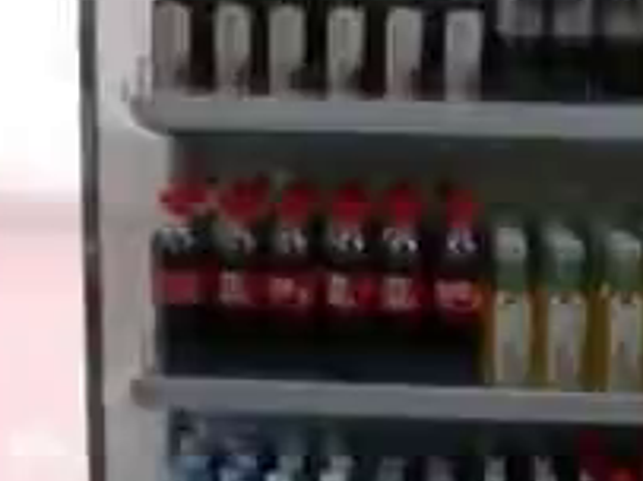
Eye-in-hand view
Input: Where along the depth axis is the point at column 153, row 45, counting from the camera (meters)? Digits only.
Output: 1.37
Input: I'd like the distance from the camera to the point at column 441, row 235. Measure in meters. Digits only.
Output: 1.34
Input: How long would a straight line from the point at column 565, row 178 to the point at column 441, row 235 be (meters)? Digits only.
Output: 0.38
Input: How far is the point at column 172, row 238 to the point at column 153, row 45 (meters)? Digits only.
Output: 0.25
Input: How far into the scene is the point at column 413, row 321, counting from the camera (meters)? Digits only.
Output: 1.35
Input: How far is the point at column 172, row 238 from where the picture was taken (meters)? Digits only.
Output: 1.37
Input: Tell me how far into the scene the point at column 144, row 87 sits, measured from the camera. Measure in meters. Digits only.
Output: 1.39
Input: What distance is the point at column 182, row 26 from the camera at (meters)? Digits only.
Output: 1.36
